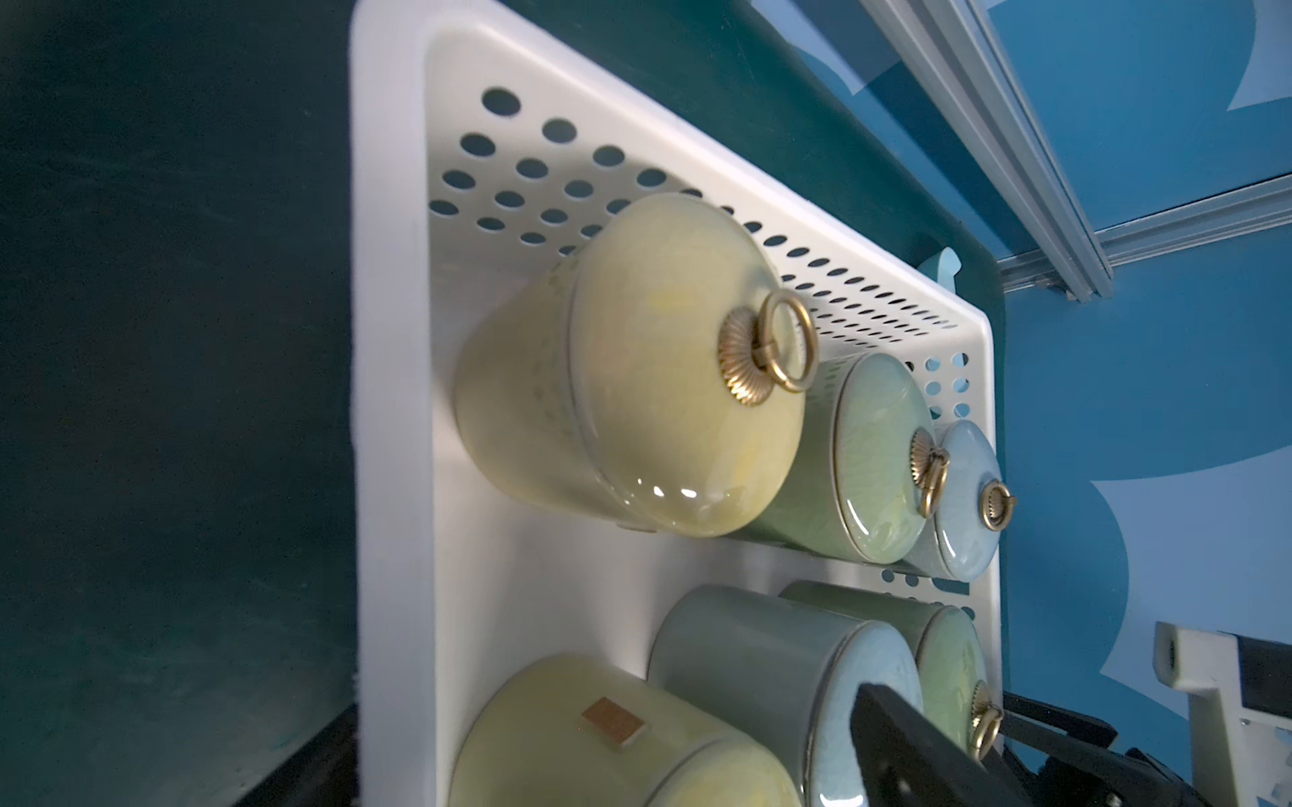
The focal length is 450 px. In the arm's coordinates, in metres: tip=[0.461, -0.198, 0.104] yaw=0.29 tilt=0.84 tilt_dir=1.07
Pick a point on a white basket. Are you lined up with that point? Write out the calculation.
White basket: at (495, 584)
Going straight down, the gripper lands at: (491, 607)
Offset right in the image ≈ 0.001 m
Offset up in the image ≈ 0.008 m
Image right, in the arm's axes = (cos(yaw), sin(yaw)) = (cos(0.29), sin(0.29)) = (0.958, 0.286)
Image up, in the arm's axes = (-sin(yaw), cos(yaw)) = (-0.286, 0.958)
Move = offset right × image right + offset up × image up = 0.001 × (0.958, 0.286) + 0.008 × (-0.286, 0.958) = (-0.001, 0.008) m
New position = tip + move = (0.461, -0.198) + (-0.001, 0.008) = (0.460, -0.190) m
Distance to move = √((-0.001)² + 0.008²) = 0.008 m
Lined up (within 0.02 m)? 0.008 < 0.02, so yes
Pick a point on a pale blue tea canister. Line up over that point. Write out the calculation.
Pale blue tea canister: at (769, 660)
Going straight down, the gripper lands at: (491, 607)
Offset right in the image ≈ 0.082 m
Offset up in the image ≈ -0.019 m
Image right, in the arm's axes = (cos(yaw), sin(yaw)) = (cos(0.29), sin(0.29)) = (0.958, 0.286)
Image up, in the arm's axes = (-sin(yaw), cos(yaw)) = (-0.286, 0.958)
Move = offset right × image right + offset up × image up = 0.082 × (0.958, 0.286) + (-0.019) × (-0.286, 0.958) = (0.084, 0.005) m
New position = tip + move = (0.461, -0.198) + (0.084, 0.005) = (0.545, -0.193) m
Distance to move = √(0.084² + 0.005²) = 0.084 m
Lined up before moving (within 0.02 m)? 0.084 ≥ 0.02, so no
